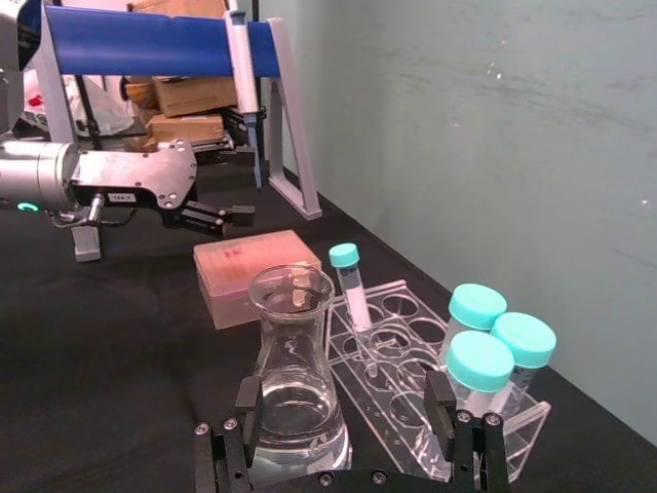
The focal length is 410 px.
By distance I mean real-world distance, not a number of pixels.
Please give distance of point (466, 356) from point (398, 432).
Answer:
approximately 4.2 inches
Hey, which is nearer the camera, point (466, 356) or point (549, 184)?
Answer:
point (466, 356)
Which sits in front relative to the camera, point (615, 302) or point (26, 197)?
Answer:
point (26, 197)
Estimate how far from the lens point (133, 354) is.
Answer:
approximately 14.2 inches
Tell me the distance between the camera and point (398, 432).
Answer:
approximately 11.2 inches
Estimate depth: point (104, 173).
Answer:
approximately 13.0 inches
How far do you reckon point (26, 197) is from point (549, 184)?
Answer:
approximately 29.6 inches
